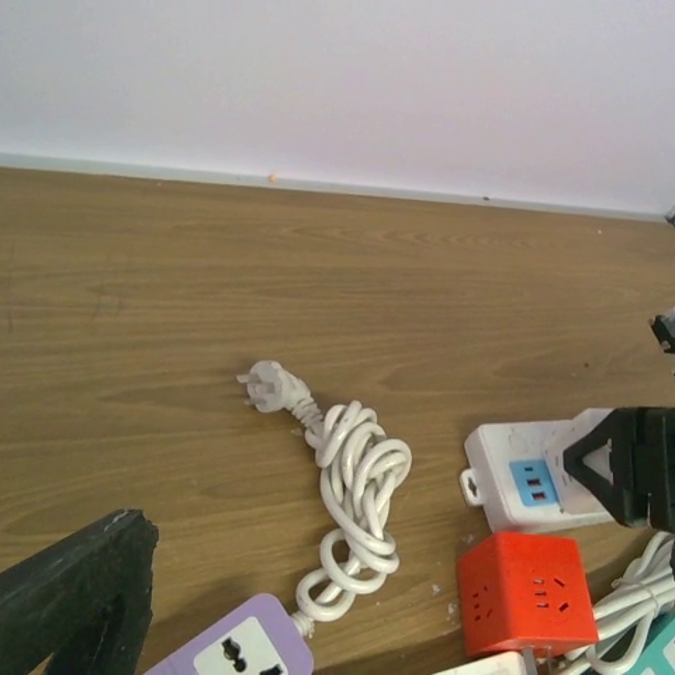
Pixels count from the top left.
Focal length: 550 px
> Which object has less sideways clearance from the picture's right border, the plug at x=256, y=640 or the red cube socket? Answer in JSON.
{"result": "the red cube socket"}
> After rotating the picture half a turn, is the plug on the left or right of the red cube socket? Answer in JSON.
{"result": "right"}
